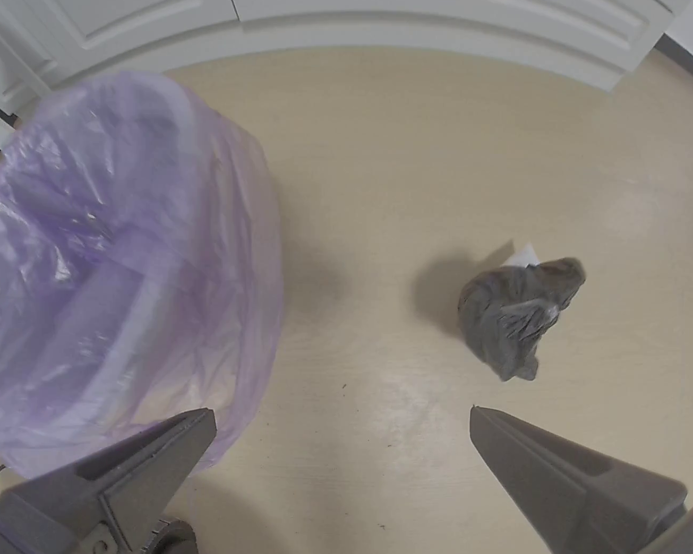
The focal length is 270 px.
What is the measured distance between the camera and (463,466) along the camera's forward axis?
276mm

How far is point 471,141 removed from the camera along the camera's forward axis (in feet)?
1.228

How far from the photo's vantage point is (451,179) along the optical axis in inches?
14.14

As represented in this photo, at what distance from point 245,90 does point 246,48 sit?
0.393 ft

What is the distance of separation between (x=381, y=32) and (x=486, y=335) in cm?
53.2

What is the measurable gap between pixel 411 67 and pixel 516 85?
205 millimetres

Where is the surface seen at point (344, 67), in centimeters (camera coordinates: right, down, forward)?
(-0.1, -37.4, 41.8)

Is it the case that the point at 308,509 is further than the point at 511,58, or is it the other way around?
the point at 511,58

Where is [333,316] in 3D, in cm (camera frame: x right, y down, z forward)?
(-1.5, 4.6, 32.1)

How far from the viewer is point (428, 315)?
319 millimetres

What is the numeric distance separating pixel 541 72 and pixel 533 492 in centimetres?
70.0

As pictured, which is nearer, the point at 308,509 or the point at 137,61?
the point at 308,509

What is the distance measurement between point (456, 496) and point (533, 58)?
0.750 meters

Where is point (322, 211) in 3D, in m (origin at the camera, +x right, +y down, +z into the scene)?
(-0.031, -0.085, 0.352)

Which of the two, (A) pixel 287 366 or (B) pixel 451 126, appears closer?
(A) pixel 287 366

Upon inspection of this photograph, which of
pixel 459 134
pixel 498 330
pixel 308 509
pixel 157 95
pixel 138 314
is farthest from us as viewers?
pixel 459 134

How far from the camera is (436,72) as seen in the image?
411mm

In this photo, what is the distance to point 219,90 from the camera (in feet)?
1.367

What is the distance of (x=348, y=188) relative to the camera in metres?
0.360

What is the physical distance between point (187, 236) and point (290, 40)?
0.538 metres

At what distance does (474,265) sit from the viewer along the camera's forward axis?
1.085 feet

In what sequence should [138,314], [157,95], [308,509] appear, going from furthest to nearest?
[308,509] → [157,95] → [138,314]

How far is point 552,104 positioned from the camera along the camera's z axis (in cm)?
39.8
